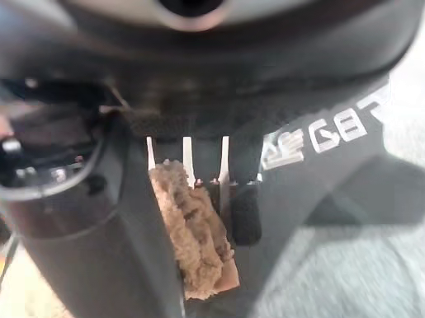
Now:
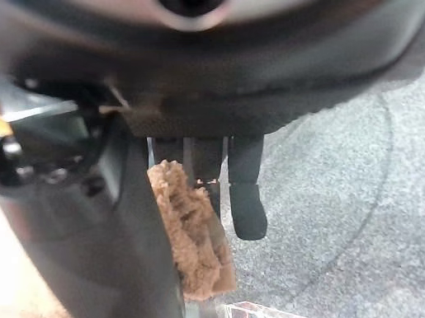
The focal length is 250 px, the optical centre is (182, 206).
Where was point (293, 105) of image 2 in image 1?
on the gripper
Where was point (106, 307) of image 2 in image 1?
on the gripper
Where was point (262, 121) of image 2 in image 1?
on the gripper
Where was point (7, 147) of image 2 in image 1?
on the gripper
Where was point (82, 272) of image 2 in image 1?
on the gripper
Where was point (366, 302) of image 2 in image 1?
out of view
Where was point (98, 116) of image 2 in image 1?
on the gripper
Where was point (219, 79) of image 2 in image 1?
on the gripper
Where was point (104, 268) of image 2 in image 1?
on the gripper
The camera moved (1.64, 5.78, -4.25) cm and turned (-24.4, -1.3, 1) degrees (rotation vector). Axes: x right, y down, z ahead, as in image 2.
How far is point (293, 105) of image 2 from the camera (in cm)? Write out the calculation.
Match in image 1: it moves with the camera, so can't triangulate
Estimated depth ≈ 5.9 cm
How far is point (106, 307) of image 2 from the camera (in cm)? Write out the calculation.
Match in image 1: it moves with the camera, so can't triangulate
Estimated depth ≈ 7.9 cm
